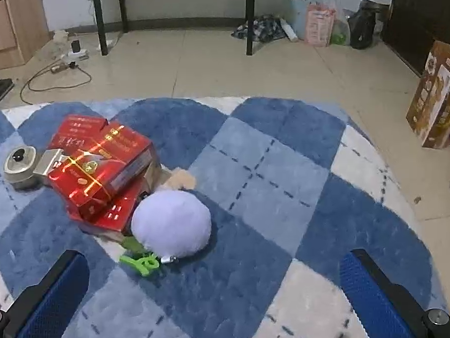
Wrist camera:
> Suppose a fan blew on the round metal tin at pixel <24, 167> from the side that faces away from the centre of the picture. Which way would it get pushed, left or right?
Right.
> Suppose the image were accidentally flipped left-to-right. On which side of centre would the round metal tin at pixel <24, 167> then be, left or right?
Right.
